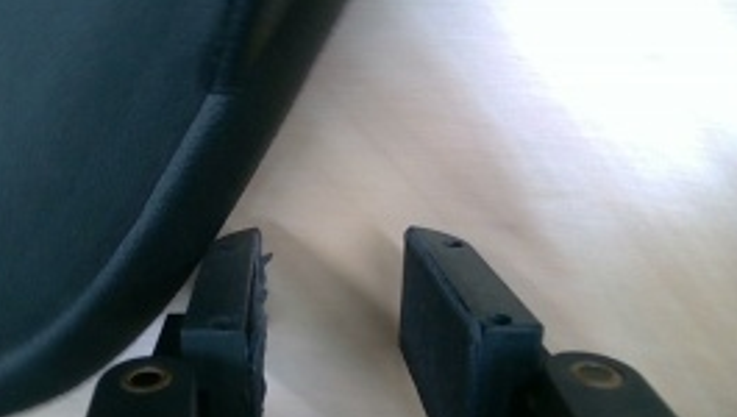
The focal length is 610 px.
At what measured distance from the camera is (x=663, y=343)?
0.401ft

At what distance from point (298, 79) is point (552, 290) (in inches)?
2.40

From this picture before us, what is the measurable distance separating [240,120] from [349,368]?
5.2 cm

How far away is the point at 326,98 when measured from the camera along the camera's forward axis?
0.110 meters

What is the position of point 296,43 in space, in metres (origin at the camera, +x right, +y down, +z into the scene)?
(-0.011, -0.025, 0.091)

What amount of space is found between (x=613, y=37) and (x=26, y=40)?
0.328ft

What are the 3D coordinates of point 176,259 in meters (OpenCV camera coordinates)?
(-0.030, 0.008, 0.090)

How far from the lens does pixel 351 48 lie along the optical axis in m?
0.110

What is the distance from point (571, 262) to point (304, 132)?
0.055 metres

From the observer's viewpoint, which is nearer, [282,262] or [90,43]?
[90,43]

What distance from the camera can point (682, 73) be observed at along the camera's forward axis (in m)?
0.120

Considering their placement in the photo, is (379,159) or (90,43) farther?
(379,159)

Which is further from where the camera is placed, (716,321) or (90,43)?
(716,321)

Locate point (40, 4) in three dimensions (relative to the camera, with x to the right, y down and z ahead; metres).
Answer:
(-0.048, -0.030, 0.084)

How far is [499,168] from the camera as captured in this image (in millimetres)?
116

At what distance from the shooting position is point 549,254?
11.8 centimetres

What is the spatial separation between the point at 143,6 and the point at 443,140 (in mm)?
57

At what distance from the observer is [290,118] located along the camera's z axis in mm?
109

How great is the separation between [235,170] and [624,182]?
0.072 meters

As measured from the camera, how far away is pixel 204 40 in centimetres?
8.7

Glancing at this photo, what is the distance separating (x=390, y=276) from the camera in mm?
114
